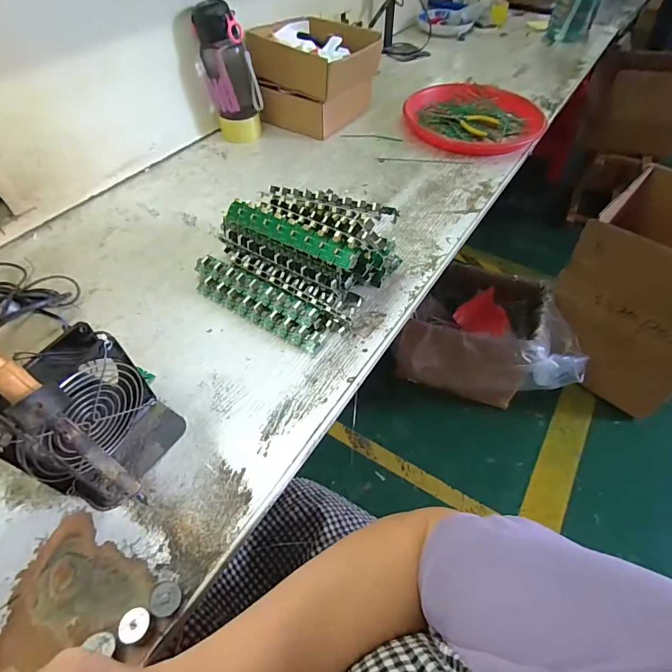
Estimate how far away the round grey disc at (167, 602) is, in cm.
31.6
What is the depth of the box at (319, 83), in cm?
82.6
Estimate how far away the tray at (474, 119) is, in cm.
85.0
